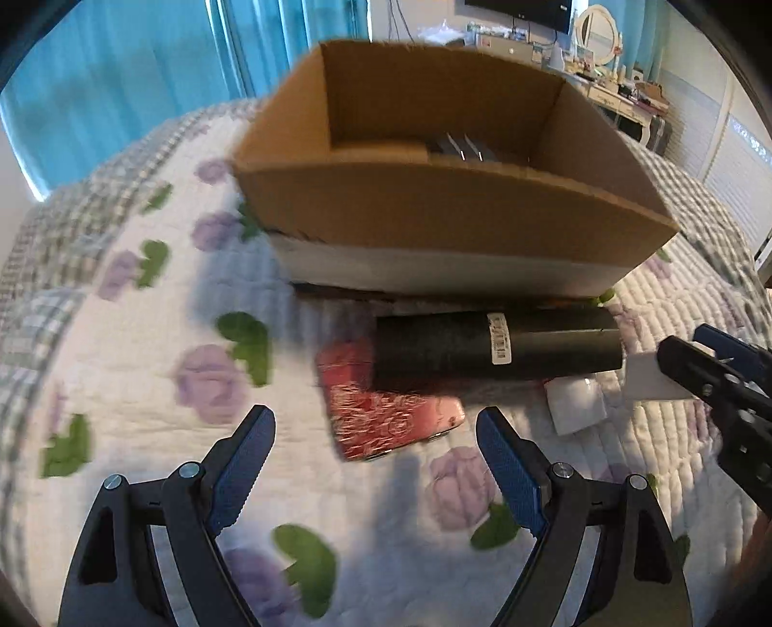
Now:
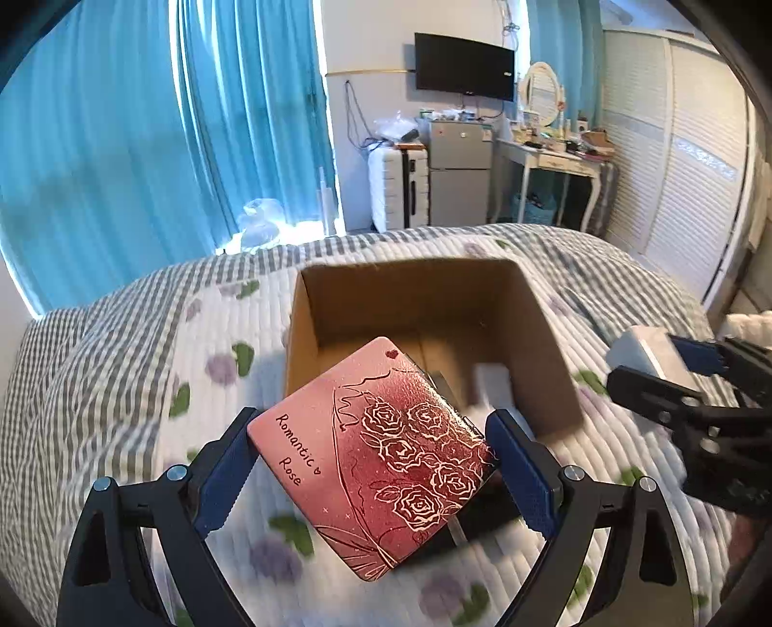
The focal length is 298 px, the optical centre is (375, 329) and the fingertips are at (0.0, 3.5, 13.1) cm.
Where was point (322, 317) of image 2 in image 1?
[342, 105]
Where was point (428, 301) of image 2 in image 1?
[470, 105]
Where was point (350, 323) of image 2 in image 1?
[376, 124]
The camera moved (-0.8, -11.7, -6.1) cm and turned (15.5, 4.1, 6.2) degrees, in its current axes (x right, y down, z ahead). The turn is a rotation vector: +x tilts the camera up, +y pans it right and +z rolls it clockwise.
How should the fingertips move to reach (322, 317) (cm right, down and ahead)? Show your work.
Same point in image 1: (342, 105)
Lens distortion: too large to triangulate
Depth ≈ 30.5 cm
Right of the camera = (x - centre x) * depth / focal length = (322 - 375) * 30.5 / 298 = -5.4 cm
Down from the camera = (y - centre y) * depth / focal length = (317 - 329) * 30.5 / 298 = -1.2 cm
From the fingertips = (right, down, depth) - fingertips = (-5.4, -1.2, 30.5) - (0.0, 3.5, 13.1) = (-5.4, -4.7, 17.4) cm
Between the fingers? no
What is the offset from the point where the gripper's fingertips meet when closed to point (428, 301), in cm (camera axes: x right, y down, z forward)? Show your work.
Same point in image 1: (470, 105)
Lens distortion: too large to triangulate
Depth ≈ 31.3 cm
Right of the camera = (x - centre x) * depth / focal length = (428 - 375) * 31.3 / 298 = 5.6 cm
Down from the camera = (y - centre y) * depth / focal length = (301 - 329) * 31.3 / 298 = -2.9 cm
From the fingertips = (right, down, depth) - fingertips = (5.6, -2.9, 31.3) - (0.0, 3.5, 13.1) = (5.6, -6.4, 18.2) cm
Between the fingers? no
